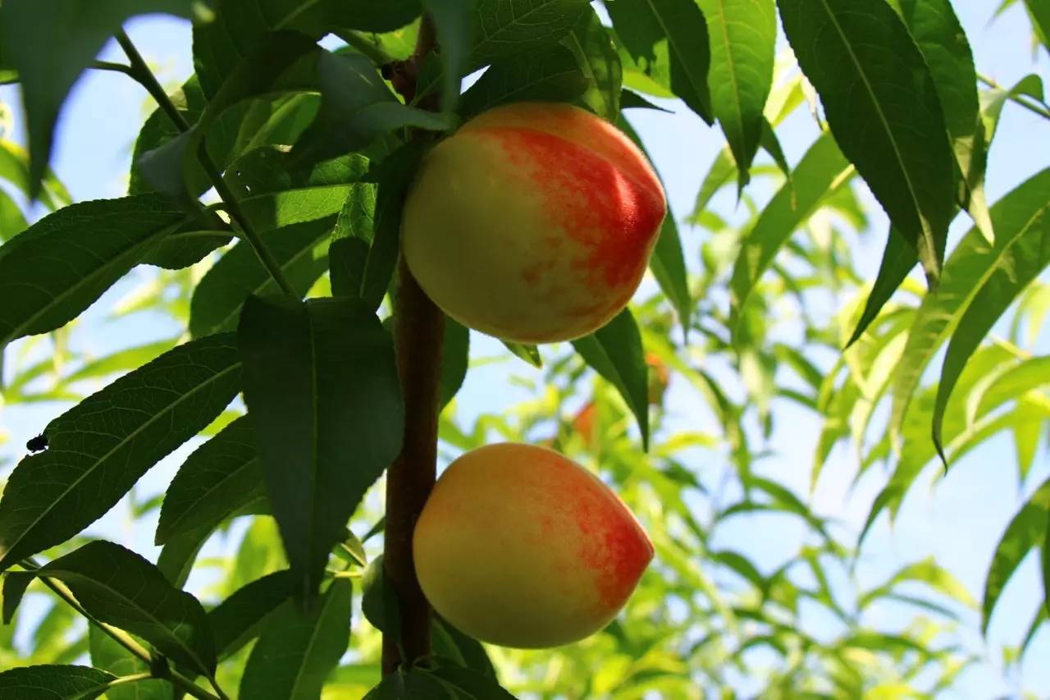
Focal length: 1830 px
The width of the green leaf seen at (319, 416) is 3.6 centimeters.
The camera sees the peach seen at (532, 221) at a depth of 46.1 centimeters.
In reality, the peach seen at (532, 221) is 6.8 centimeters wide.
Of the twig seen at (419, 436) and the green leaf seen at (319, 416), the one in front from the camera's view is the green leaf.
The actual distance between the twig seen at (419, 436) and the peach seen at (532, 221) is close to 9.1 centimeters.
